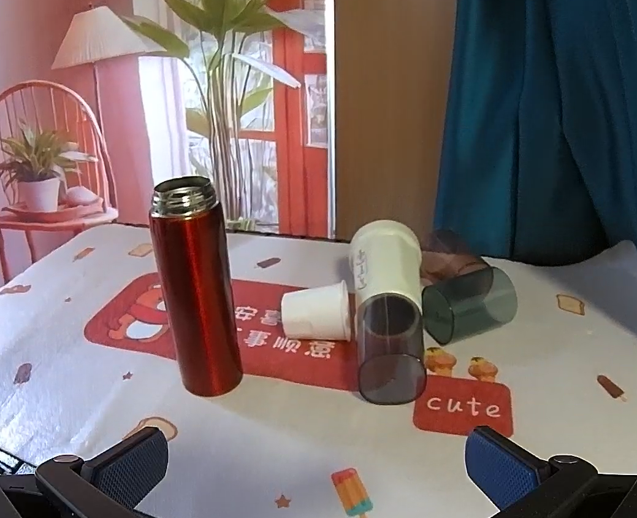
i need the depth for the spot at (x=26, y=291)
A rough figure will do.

Depth: 0.60 metres.

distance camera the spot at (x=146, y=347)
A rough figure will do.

Close to 0.48 metres.

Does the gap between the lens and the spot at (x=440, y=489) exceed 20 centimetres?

Yes

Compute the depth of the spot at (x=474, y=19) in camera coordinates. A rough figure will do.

About 0.46 metres from the camera.

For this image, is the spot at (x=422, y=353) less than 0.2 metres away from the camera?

No

